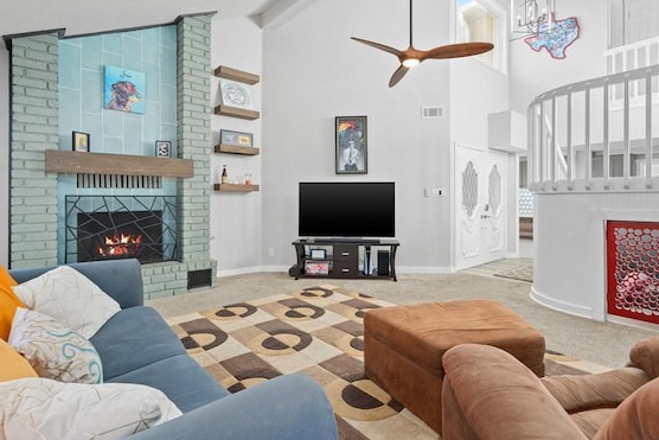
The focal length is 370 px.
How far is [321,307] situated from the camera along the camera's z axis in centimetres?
347

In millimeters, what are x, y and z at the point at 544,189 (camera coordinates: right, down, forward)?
(2142, -306, 3544)

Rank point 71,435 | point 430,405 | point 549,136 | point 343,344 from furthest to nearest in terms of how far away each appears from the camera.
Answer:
point 549,136
point 343,344
point 430,405
point 71,435

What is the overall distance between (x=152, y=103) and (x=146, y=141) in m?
0.46

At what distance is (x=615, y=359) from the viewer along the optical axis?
2349 mm

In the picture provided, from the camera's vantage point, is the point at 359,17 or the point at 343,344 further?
the point at 359,17

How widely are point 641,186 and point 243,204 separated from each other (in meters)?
4.48

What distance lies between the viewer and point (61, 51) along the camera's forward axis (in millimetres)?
3846

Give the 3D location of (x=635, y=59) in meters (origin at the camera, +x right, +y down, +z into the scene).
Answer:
(4.55, -2.37, 5.17)

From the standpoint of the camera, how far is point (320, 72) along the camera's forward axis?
539cm

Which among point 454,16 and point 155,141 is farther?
point 454,16

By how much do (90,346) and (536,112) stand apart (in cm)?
419

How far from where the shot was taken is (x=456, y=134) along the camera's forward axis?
5417 mm

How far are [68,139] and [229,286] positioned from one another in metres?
2.29

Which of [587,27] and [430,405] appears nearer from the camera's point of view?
[430,405]

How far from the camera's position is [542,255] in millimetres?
3591

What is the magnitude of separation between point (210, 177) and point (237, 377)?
317 cm

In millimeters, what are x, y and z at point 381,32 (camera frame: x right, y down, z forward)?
(774, -2781, 5358)

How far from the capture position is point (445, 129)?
5271 mm

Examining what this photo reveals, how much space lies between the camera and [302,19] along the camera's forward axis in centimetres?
539

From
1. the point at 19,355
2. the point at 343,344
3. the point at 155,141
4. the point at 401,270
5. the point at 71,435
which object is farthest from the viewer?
the point at 401,270

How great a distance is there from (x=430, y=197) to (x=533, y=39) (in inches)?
150

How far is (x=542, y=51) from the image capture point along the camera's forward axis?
251 inches
